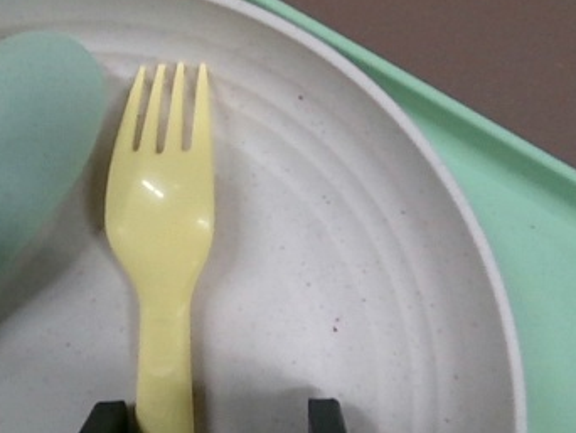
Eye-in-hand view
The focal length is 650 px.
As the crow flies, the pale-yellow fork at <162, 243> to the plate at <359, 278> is 5.1 centimeters.
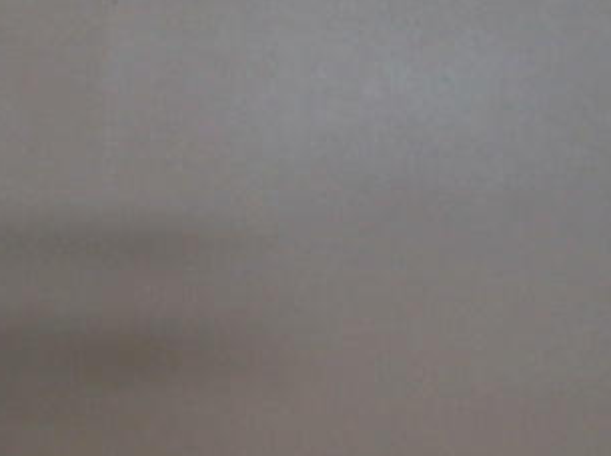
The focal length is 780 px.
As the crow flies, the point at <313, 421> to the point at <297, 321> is 8.1 centimeters.
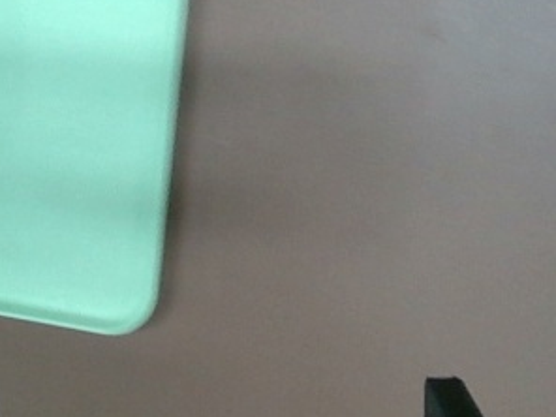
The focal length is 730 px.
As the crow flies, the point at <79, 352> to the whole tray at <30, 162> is 14.1 centimeters.
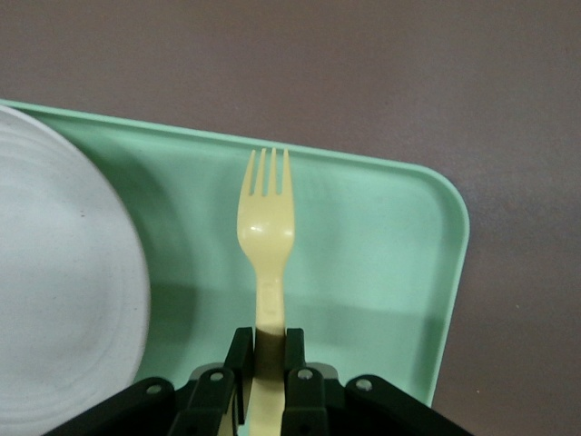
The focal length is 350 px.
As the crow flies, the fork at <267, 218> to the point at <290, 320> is 7.2 centimeters.
